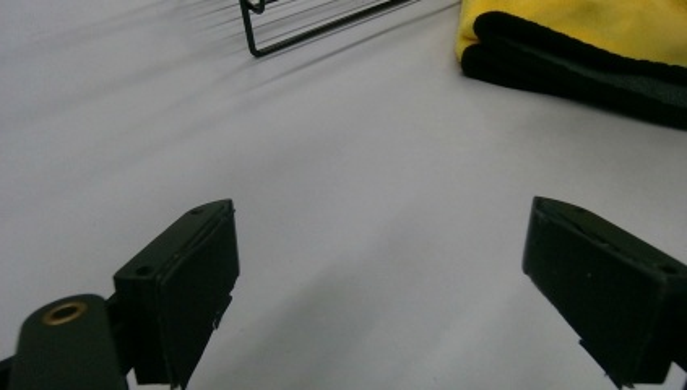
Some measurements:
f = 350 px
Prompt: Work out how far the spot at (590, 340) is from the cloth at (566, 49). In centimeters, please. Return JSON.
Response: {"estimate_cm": 20.2}

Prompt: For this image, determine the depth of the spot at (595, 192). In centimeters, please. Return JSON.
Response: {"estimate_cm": 18.1}

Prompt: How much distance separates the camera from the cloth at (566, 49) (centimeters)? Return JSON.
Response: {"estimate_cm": 21.4}

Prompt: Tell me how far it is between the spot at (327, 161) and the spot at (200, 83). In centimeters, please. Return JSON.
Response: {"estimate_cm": 9.9}

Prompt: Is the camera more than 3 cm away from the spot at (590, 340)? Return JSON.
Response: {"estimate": true}

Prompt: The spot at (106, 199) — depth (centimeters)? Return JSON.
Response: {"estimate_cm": 16.4}

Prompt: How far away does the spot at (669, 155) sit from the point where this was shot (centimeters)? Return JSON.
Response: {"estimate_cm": 19.9}

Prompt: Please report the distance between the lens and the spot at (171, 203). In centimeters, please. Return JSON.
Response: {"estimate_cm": 16.4}

